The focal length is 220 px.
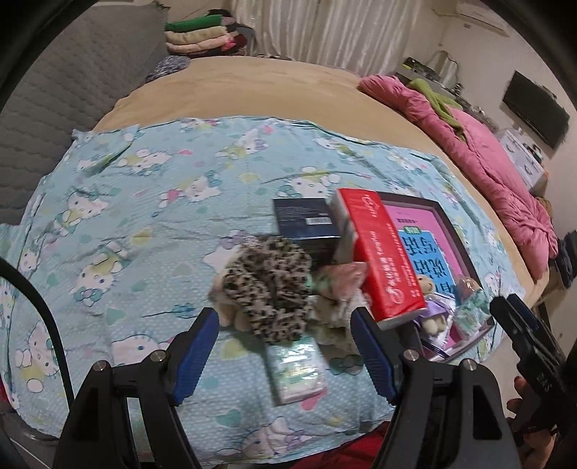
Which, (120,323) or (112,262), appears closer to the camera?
(120,323)

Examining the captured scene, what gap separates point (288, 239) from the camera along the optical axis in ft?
0.744

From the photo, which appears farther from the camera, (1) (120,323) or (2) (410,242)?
(2) (410,242)

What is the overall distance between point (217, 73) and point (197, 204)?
0.927 meters

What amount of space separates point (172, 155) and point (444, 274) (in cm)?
58.6

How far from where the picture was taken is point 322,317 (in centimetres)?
22.3

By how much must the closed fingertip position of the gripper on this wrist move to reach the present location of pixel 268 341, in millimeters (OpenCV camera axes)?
(-18, 57, 85)

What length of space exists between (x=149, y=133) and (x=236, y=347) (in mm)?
533

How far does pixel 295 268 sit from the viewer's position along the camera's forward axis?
20.9 cm

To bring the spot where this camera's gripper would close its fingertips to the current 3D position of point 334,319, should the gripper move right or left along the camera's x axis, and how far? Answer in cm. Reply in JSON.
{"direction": "right", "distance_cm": 4.9}

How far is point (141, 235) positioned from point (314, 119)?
54.8 cm

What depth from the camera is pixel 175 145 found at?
40.7 centimetres

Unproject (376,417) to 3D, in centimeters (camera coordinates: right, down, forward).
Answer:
(11.5, 20.9, 20.6)

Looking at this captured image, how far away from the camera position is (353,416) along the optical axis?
0.204 meters

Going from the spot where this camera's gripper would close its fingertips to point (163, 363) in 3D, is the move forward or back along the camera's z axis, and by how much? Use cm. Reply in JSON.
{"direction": "back", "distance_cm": 6.2}

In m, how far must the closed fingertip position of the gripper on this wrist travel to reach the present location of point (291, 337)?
0.097

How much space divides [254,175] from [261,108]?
0.323 meters

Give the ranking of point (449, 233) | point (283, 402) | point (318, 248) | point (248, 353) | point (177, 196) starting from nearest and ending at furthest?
point (283, 402) < point (248, 353) < point (318, 248) < point (177, 196) < point (449, 233)

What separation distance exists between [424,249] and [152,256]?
17.81 inches

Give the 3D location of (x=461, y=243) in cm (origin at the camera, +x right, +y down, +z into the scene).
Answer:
(36.4, -1.8, 35.5)

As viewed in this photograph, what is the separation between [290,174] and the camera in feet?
1.348

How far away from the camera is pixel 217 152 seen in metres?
0.410

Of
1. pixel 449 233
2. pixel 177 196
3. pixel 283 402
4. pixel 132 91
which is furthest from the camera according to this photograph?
pixel 132 91

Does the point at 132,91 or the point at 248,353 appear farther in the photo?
the point at 132,91

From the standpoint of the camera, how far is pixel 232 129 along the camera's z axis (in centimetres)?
46.3

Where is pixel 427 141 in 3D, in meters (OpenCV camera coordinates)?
(0.599, -0.468, 0.714)

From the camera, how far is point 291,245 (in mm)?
226
